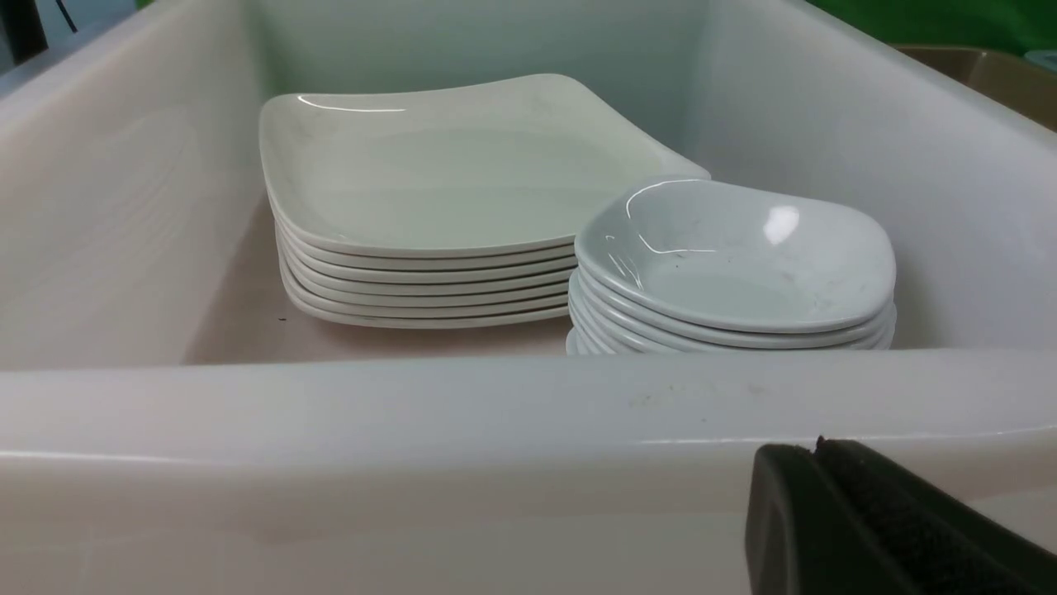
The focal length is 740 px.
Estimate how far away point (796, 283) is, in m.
0.326
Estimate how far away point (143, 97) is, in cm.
35.8
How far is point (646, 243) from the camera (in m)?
0.346
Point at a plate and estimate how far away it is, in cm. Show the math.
Pixel: (460, 172)
Endpoints: (267, 185), (674, 152)
Span in the image = sqrt((674 - 267)^2 + (185 - 152)^2) = 408 px
Real span: about 23.5 cm
Depth = focal length * real span / span in the image = 740 * 23.5 / 408 = 42.6 cm
